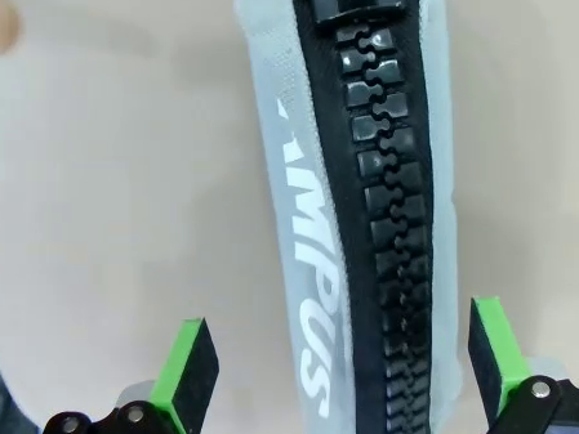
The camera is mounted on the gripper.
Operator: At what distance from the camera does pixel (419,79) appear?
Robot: 102 mm
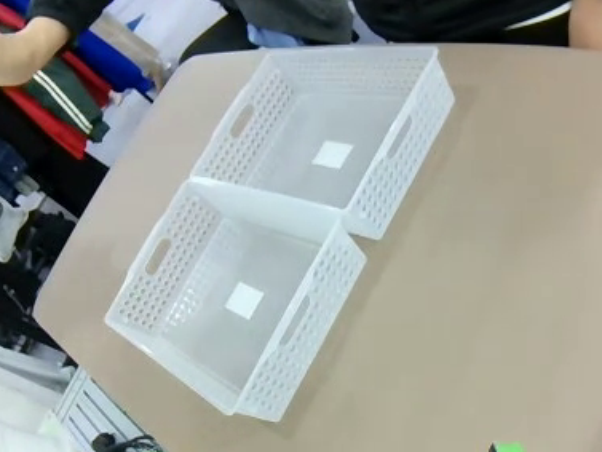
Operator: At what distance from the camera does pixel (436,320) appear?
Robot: 509 mm
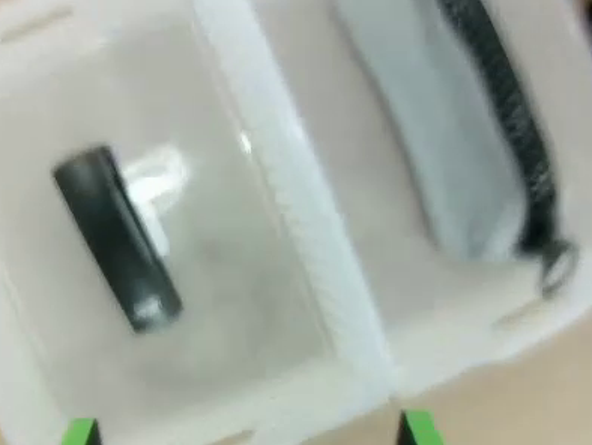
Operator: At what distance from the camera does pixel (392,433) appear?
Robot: 374 mm
